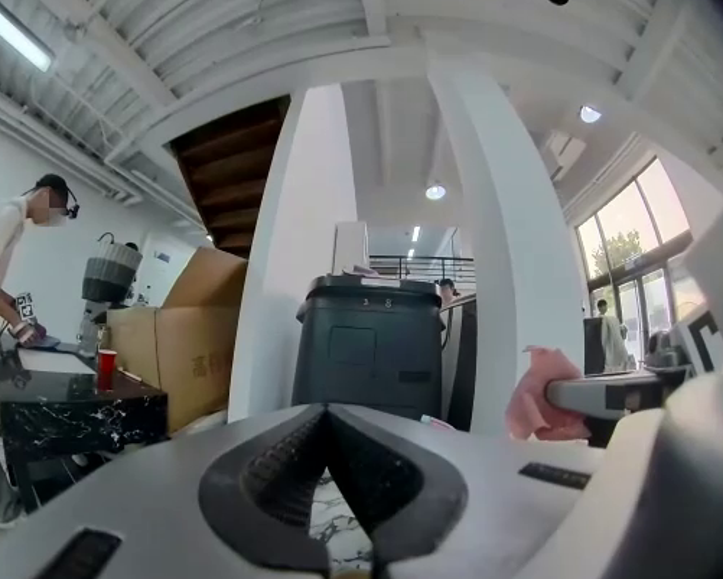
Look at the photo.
> Depth check: which is nearer the camera, point x=158, y=182 or point x=445, y=396?
Point x=445, y=396 is in front.
> I want to know how far point x=437, y=361 is from the camera.
About 0.766 m from the camera.
> Depth of point x=472, y=179 from the viewer?
It's about 0.715 m away.
> Which one's nearer, point x=261, y=374 or point x=413, y=211?
Point x=261, y=374 sits closer.
